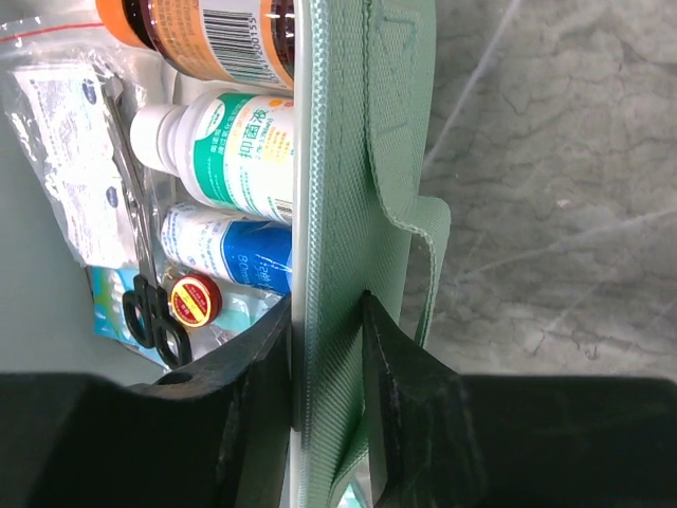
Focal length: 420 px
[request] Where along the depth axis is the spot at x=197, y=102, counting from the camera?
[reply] approximately 14.7 cm
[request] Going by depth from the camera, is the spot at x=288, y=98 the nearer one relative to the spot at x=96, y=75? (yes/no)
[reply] yes
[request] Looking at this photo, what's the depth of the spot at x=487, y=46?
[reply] approximately 13.6 cm
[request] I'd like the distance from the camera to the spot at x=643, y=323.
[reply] approximately 14.4 cm
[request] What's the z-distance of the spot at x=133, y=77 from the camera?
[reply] approximately 18.1 cm
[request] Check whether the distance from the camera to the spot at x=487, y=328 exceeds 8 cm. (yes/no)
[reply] yes
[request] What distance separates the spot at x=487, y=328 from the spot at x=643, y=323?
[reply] approximately 5.5 cm
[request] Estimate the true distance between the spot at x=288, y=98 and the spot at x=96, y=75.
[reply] approximately 10.4 cm
